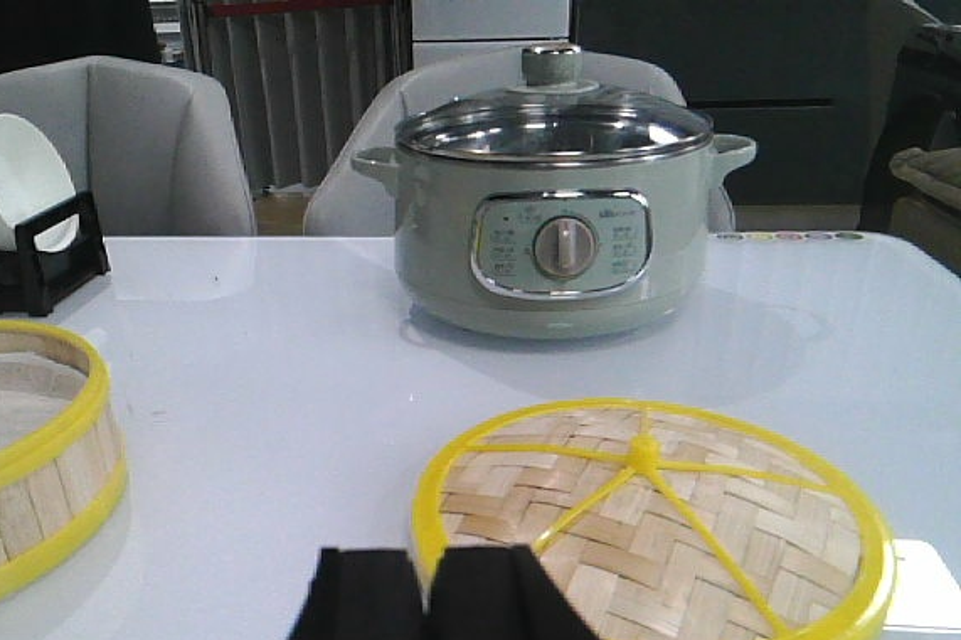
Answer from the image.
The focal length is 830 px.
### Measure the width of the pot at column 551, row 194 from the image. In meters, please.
0.249 m

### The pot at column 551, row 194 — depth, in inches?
21.2 in

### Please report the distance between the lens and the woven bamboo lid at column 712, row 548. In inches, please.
13.7 in

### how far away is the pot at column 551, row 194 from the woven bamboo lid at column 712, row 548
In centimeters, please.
27.2 cm

